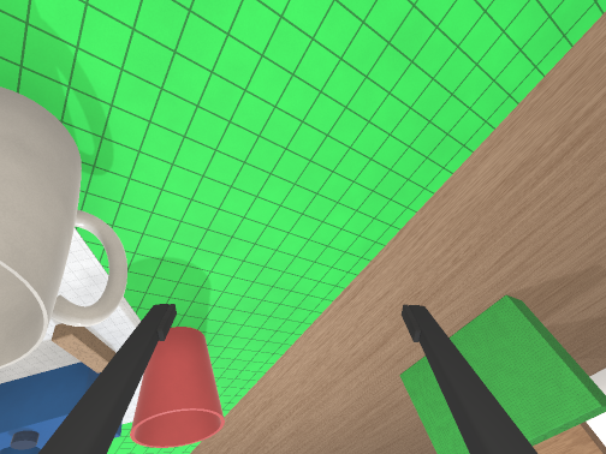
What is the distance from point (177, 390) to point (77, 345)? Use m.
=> 0.098 metres
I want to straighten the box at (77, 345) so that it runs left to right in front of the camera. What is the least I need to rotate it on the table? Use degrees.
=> 79 degrees
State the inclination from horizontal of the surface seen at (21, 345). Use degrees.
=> 90 degrees
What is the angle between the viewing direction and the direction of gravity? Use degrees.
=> 42 degrees
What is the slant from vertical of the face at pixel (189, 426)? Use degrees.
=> 8 degrees
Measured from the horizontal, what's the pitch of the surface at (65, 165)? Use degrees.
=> 85 degrees
